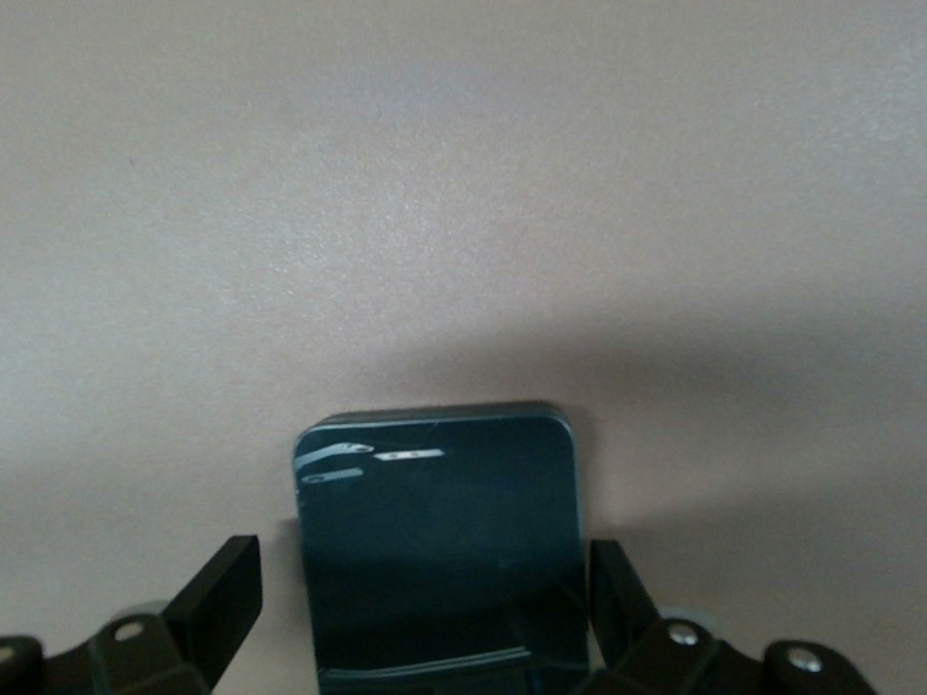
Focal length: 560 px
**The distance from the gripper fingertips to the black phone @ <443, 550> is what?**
2.2 centimetres.

